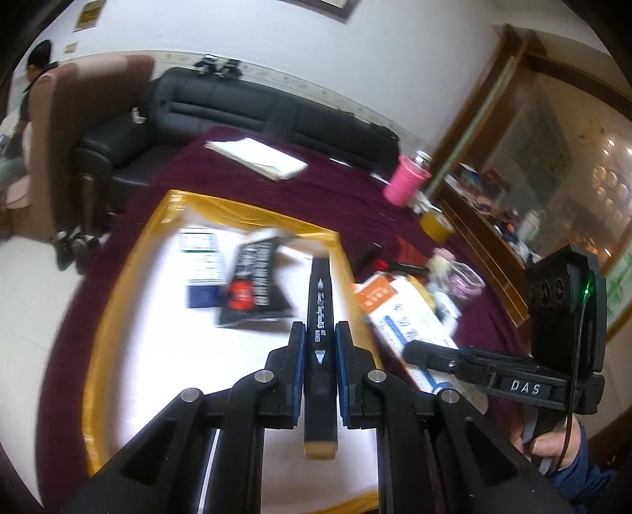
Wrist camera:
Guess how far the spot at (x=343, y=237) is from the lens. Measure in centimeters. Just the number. 41.3
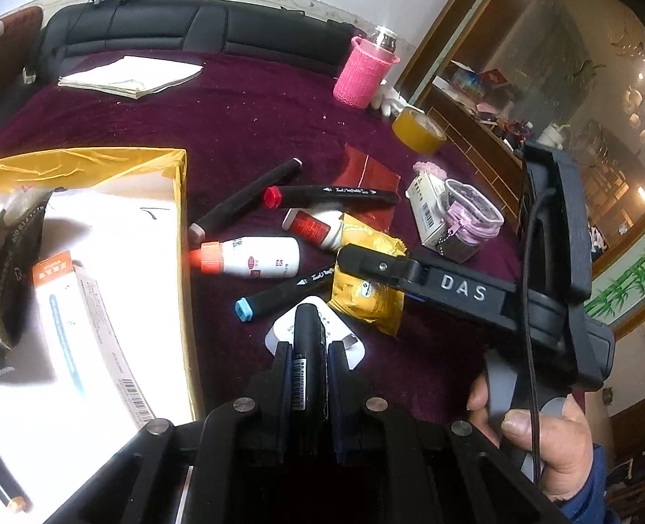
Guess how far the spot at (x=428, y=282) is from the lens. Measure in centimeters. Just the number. 12.7
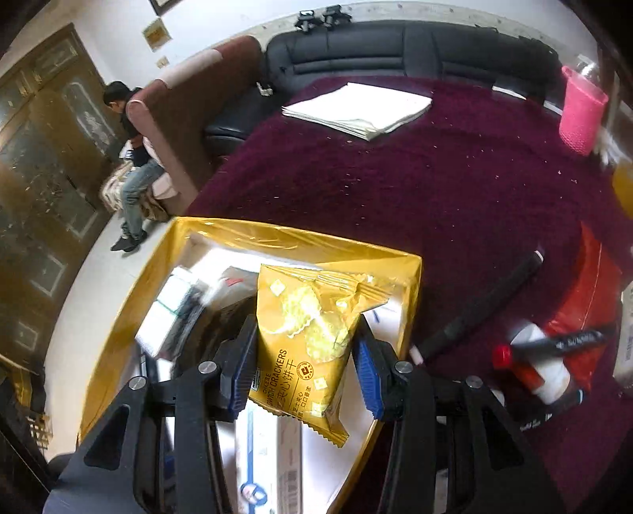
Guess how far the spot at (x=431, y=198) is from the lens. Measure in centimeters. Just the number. 20.7
